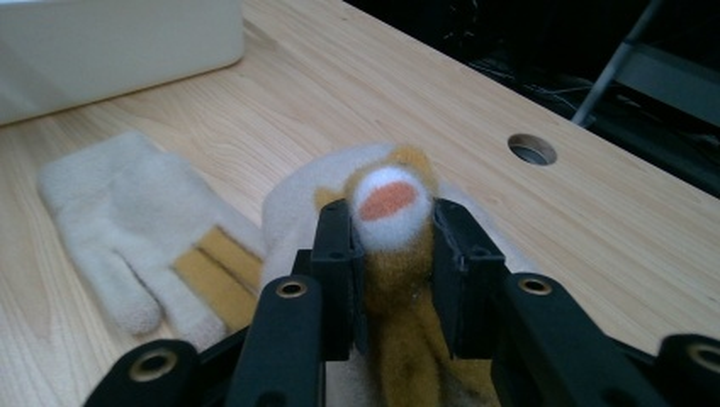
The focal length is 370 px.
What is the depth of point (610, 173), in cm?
35.4
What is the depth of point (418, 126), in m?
0.372
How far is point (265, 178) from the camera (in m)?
0.299
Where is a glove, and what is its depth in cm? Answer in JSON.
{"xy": [133, 207], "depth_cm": 24.0}
